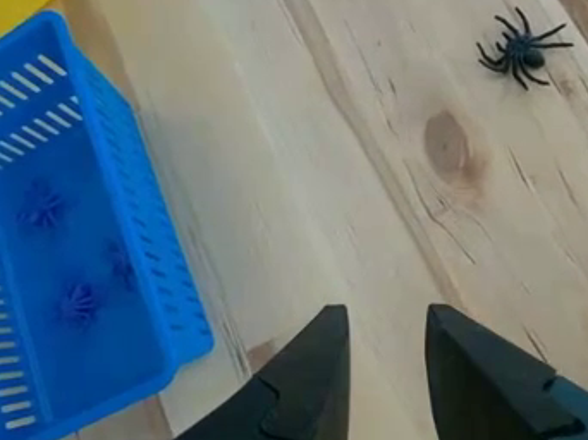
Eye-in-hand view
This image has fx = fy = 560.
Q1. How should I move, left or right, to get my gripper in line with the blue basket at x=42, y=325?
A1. left

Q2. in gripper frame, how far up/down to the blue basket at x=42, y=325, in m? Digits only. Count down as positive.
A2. 0.075

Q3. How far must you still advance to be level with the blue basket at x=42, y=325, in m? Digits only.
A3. 0.130

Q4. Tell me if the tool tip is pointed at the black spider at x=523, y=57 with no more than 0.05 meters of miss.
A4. Nope

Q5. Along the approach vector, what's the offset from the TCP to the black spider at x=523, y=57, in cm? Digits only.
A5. 13.4

